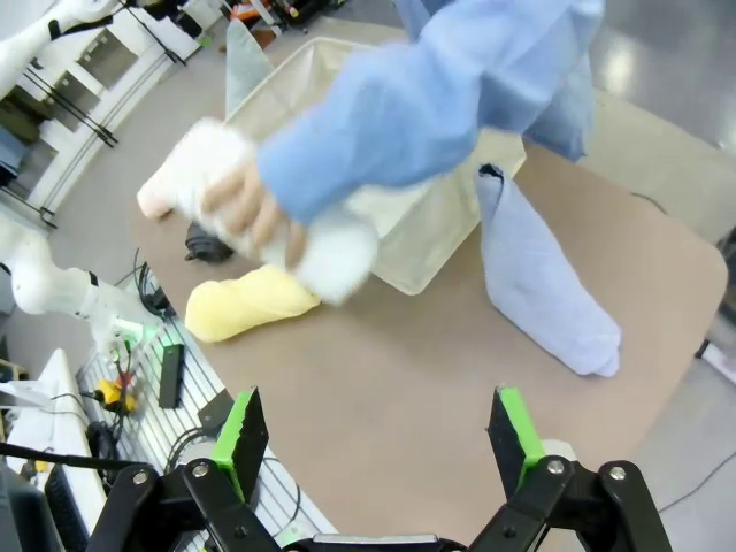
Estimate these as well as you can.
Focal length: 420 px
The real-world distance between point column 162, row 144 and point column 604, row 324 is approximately 331.8 cm.
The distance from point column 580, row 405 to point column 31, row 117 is 458.6 cm.
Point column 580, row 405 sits 42.5 cm from the camera.
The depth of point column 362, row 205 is 65.4 cm.
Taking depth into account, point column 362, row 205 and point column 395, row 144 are 34.6 cm apart.
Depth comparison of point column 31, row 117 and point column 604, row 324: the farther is point column 31, row 117.
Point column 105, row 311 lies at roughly 87.3 cm from the camera.
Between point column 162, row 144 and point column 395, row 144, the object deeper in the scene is point column 162, row 144.
